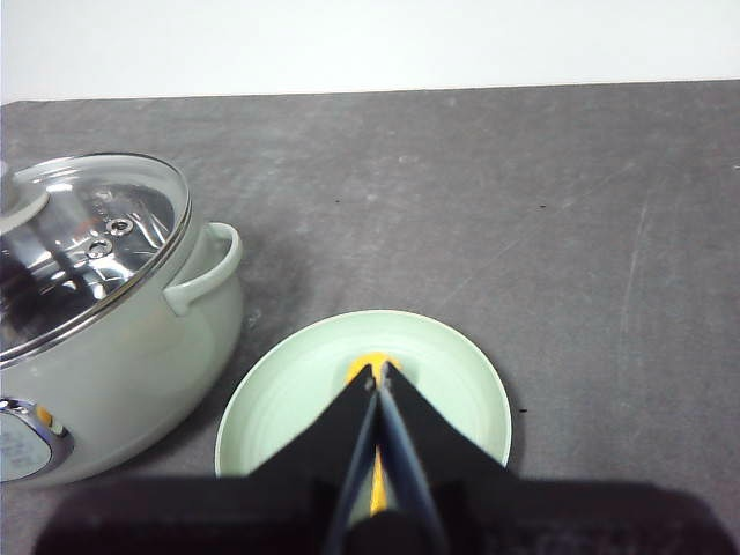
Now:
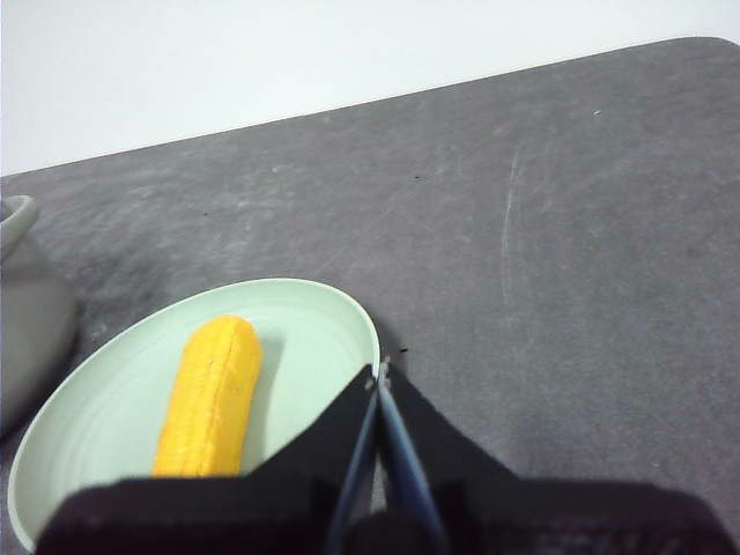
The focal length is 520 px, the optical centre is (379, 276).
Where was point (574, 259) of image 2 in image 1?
[688, 351]
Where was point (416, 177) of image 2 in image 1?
[542, 207]
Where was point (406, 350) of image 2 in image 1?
[525, 411]
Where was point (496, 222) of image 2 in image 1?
[618, 286]
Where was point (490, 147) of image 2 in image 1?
[620, 186]
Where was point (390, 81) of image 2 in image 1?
[522, 70]
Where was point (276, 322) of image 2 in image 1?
[412, 352]
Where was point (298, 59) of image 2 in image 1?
[435, 35]
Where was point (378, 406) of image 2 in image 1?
on the gripper
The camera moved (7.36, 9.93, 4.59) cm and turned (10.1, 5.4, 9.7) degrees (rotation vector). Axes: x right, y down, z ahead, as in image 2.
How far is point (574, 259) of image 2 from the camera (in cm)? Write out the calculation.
Same point in image 1: (688, 351)
Lens distortion: small
Corrected for the turn = (688, 351) rotated by (-10.1, -5.4, -9.7) degrees = (649, 392)
Shift in y = 392 - 259 = 133 px
Pixels from centre = 392 - 276 = 116 px
Depth = (focal length * move down - pixels from centre * move ahead) / shift = (520 * 9.93 - 116 * 4.59) / 133 = (5163.6 - 532.44) / 133 = 4631.16 / 133 = 34.8 cm
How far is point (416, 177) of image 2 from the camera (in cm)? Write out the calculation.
Same point in image 1: (542, 207)
Lens distortion: small
Corrected for the turn = (542, 207) rotated by (-10.1, -5.4, -9.7) degrees = (482, 278)
Shift in y = 278 - 177 = 101 px
Pixels from centre = 278 - 276 = 2 px
Depth = (focal length * move down - pixels from centre * move ahead) / shift = (520 * 9.93 - 2 * 4.59) / 101 = (5163.6 - 9.18) / 101 = 5154.42 / 101 = 51.0 cm
